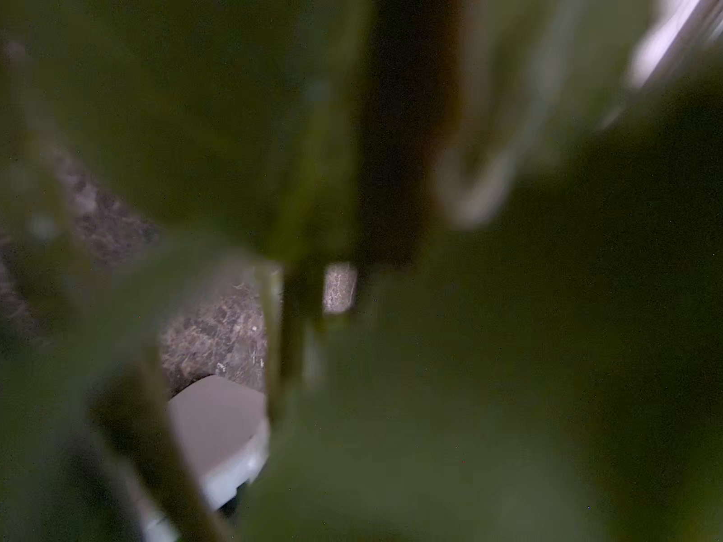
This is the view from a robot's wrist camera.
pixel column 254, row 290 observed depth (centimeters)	18.8
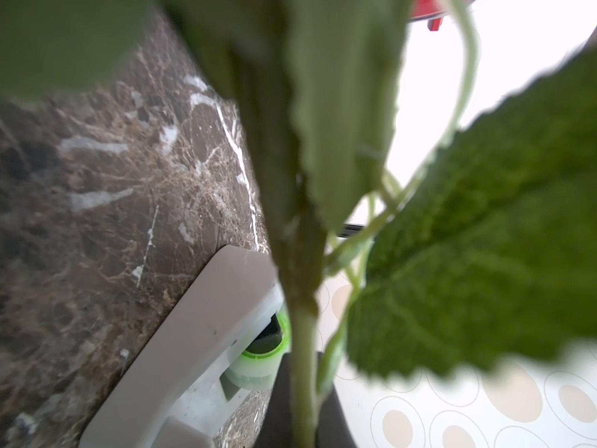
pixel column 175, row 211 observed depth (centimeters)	12.7
